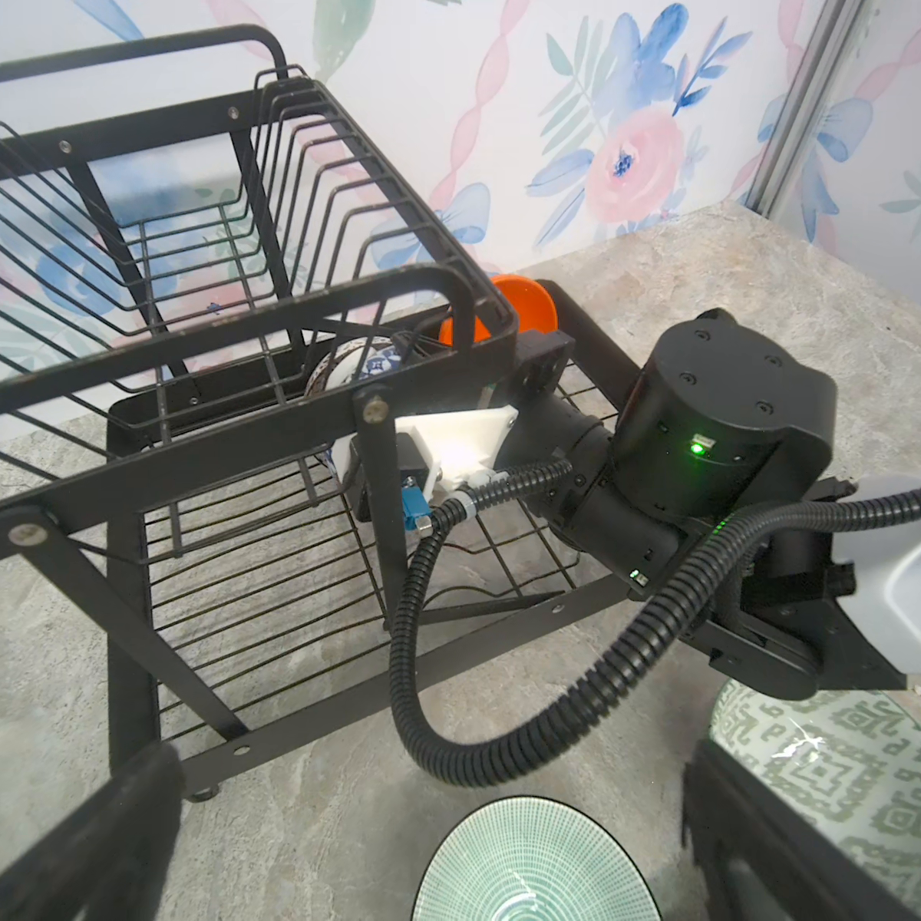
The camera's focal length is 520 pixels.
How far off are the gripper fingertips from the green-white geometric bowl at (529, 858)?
23.5 centimeters.
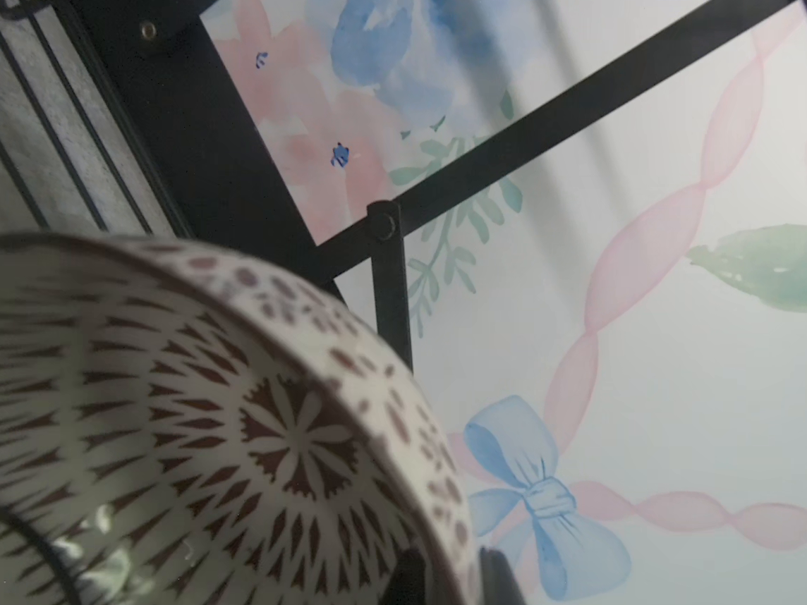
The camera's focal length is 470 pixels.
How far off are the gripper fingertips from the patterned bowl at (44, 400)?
9.3 centimeters.
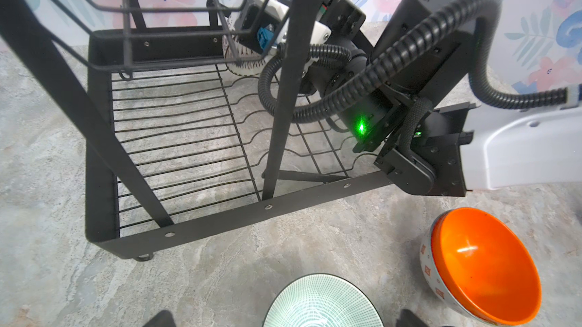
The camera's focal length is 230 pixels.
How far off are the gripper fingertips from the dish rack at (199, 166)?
25.6 centimeters.
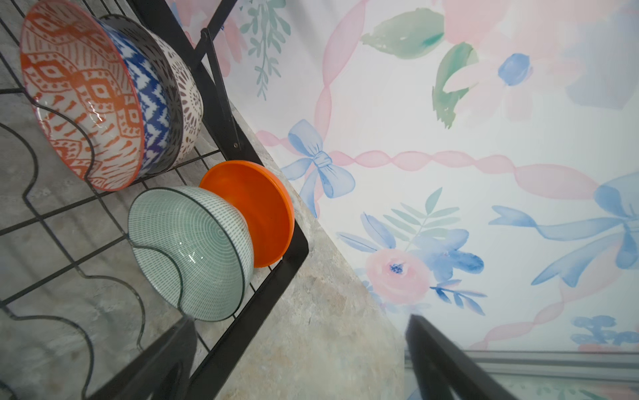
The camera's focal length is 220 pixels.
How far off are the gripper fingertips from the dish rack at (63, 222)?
21.3 centimeters.
